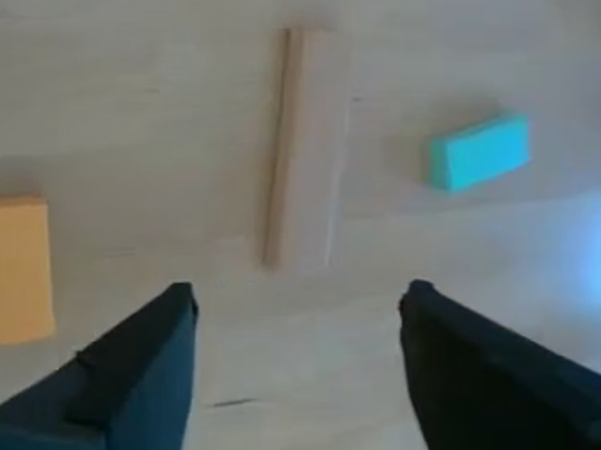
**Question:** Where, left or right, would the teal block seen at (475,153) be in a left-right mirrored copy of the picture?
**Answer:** left

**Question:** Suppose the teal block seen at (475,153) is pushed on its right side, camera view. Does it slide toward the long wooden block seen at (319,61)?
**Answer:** yes

